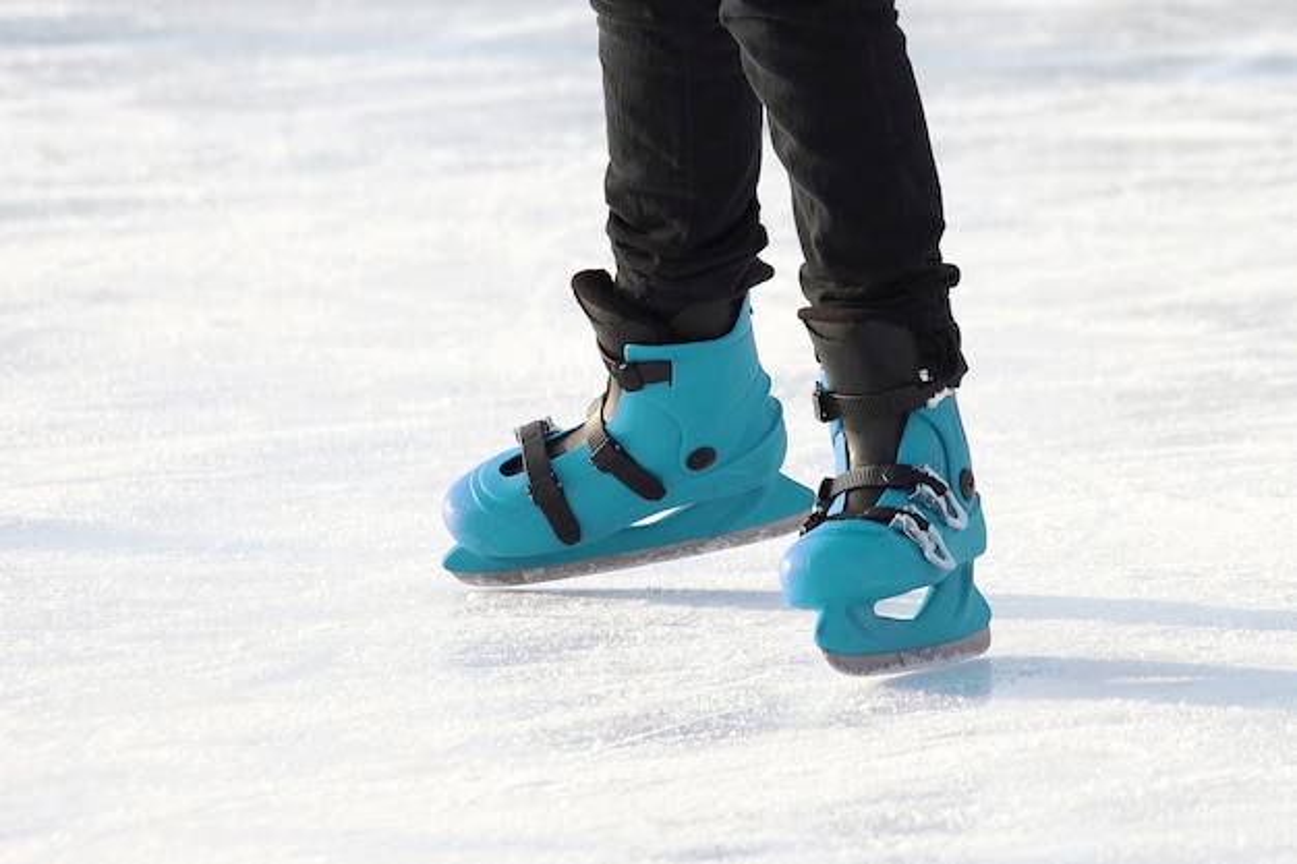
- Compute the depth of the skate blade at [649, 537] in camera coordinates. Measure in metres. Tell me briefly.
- 2.79 m, roughly.
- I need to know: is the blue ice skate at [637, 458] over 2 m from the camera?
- Yep.
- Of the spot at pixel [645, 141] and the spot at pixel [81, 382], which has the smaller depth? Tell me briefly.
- The spot at pixel [645, 141] is in front.
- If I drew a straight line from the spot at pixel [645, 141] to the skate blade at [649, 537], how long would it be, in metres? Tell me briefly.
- That's roughly 0.32 m.
